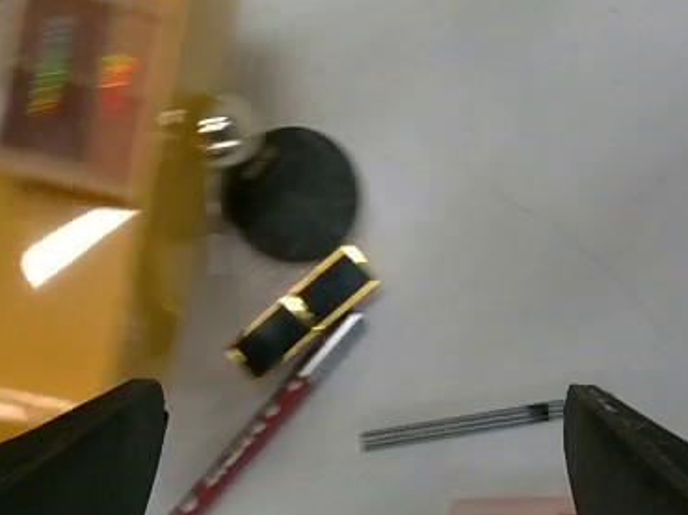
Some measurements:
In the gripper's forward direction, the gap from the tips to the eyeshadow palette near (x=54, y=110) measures 11.4 cm.
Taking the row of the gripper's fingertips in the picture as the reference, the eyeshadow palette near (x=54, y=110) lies above it.
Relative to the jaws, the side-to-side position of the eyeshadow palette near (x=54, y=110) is 10.0 cm left.
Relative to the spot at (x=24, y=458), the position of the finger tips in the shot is higher.
